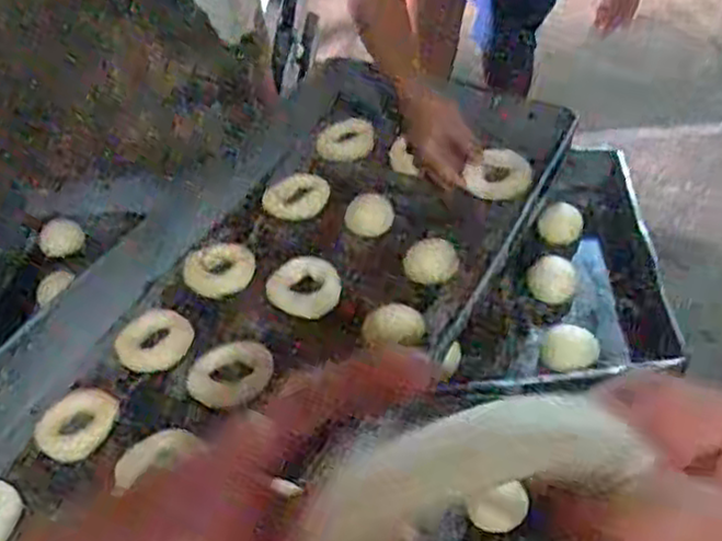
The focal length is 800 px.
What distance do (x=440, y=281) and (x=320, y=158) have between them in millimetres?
277

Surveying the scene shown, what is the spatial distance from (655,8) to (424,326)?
1.34 meters

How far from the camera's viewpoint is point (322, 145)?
104.1 cm

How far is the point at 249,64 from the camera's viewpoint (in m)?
1.05

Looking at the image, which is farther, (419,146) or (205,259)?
(419,146)

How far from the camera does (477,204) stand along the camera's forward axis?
38.70 inches

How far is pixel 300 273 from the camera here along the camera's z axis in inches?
35.30

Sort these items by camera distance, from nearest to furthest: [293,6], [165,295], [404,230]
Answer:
1. [165,295]
2. [404,230]
3. [293,6]

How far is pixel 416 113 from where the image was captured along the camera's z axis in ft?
3.40

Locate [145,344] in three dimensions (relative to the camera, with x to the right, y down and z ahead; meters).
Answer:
(-0.225, 0.077, 0.838)

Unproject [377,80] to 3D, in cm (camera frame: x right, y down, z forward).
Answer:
(2.1, -24.6, 104.2)

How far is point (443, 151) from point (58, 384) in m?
0.53

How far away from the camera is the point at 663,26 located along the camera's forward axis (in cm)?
183.0

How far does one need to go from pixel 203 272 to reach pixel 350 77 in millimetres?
325

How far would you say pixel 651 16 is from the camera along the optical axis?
184.6 centimetres

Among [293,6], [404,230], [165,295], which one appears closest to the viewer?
[165,295]

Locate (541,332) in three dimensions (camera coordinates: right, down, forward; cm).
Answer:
(20.4, 7.0, 90.4)

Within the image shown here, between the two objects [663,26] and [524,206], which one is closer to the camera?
[524,206]

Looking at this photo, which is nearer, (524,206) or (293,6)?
(524,206)

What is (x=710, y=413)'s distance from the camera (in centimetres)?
21.7

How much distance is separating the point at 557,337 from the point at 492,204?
0.18m

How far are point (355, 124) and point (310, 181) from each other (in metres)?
0.11

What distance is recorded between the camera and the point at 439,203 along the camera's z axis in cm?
100.2
